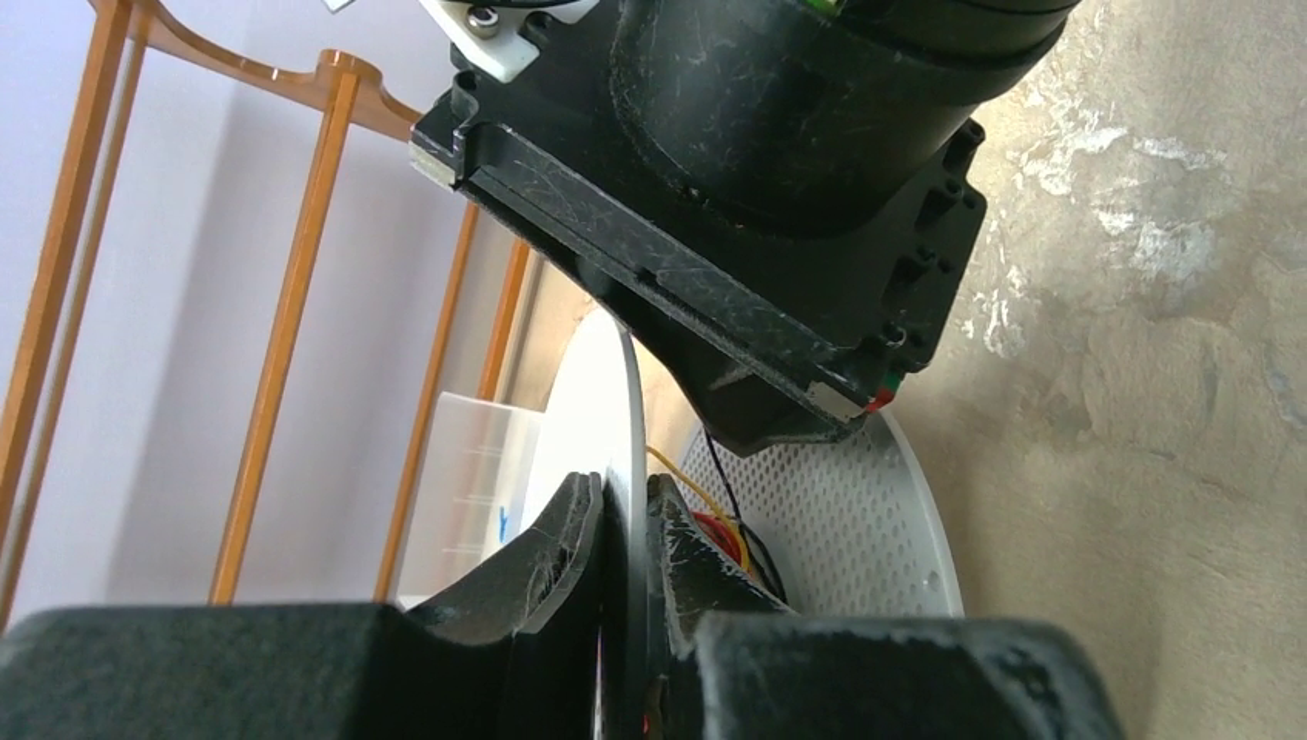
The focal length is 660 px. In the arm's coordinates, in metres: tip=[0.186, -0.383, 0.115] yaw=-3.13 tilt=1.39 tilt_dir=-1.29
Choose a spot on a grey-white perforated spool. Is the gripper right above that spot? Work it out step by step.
Grey-white perforated spool: pixel (837, 504)
Going straight down, the gripper lands at: (841, 524)
Error right in the image ≈ -0.002 m
Error up in the image ≈ 0.006 m
Image right, in the arm's axes = (cos(yaw), sin(yaw)) = (cos(-3.13), sin(-3.13)) = (-1.000, -0.012)
Image up, in the arm's axes = (-sin(yaw), cos(yaw)) = (0.012, -1.000)
Move = error right * image right + error up * image up = -0.002 * (-1.000, -0.012) + 0.006 * (0.012, -1.000) = (0.002, -0.006) m
New position = tip + move = (0.186, -0.383) + (0.002, -0.006) = (0.188, -0.389) m
Length of the move = sqrt(0.002^2 + (-0.006)^2) = 0.006 m
Lined up (within 0.02 m)? 0.006 < 0.02, so yes
